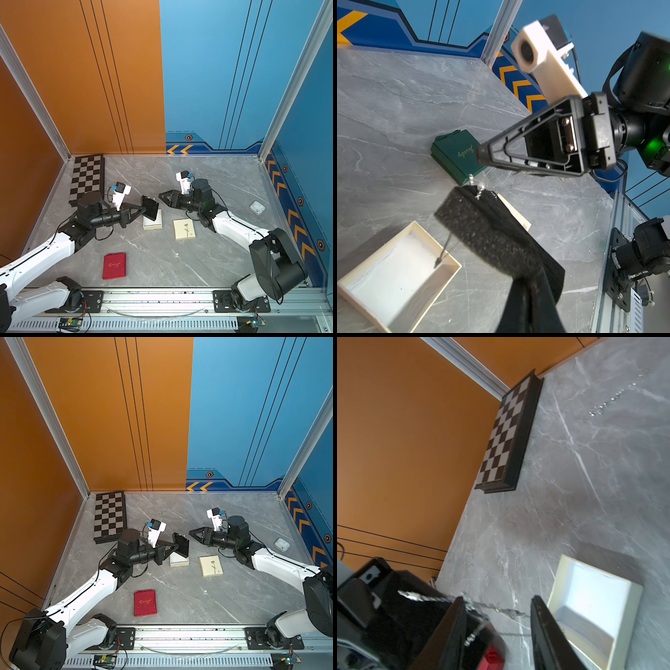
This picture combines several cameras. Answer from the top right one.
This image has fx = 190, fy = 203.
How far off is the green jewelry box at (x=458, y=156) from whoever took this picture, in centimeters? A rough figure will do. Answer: From where the picture was taken, the green jewelry box at (x=458, y=156) is about 36cm away.
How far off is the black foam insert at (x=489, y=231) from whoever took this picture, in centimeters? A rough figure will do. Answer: From where the picture was taken, the black foam insert at (x=489, y=231) is about 8cm away.
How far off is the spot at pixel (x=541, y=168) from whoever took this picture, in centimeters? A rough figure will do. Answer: From where the picture was taken, the spot at pixel (x=541, y=168) is about 15cm away.
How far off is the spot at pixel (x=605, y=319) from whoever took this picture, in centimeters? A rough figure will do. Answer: From where the picture was taken, the spot at pixel (x=605, y=319) is about 34cm away.
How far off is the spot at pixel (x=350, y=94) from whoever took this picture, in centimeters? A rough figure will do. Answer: From where the picture was taken, the spot at pixel (x=350, y=94) is about 38cm away.
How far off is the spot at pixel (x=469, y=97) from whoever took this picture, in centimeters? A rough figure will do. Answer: From where the picture was taken, the spot at pixel (x=469, y=97) is about 55cm away.
